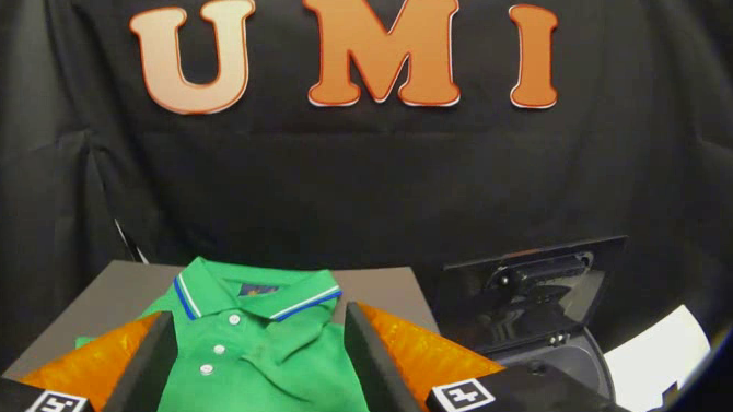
What's the distance to the surface at 316,169 from the camera position?
91.5 cm.
From the camera's point of view, is the surface at 388,79 more than 40 cm away?
Yes.
From where the camera is, is the surface at 457,96 the more distant one compared to the surface at 509,201?
No.
Is the surface at 496,102 more distant from the camera than 45 cm?
Yes.
Is the camera more than 100 cm away from the surface at 210,101?
No.
Any idea how far the surface at 496,102 is from the surface at 316,169?
52.5 cm.
What is the Euclidean distance between the surface at 509,201 and the surface at 388,79?
52.6 cm.
